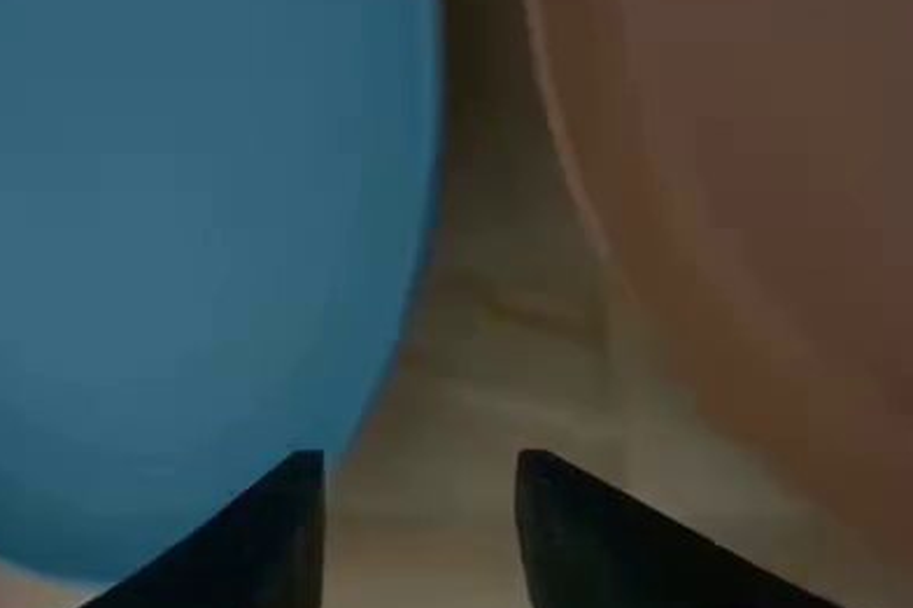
Query: To point the jaws dead-on at the light blue plate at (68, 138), how much should they move horizontally and vertically in the end effector's frame?
Result: 77 millimeters left, then 44 millimeters up
Query: how far do I still have to push forward to be even with the light blue plate
Result: About 78 millimeters
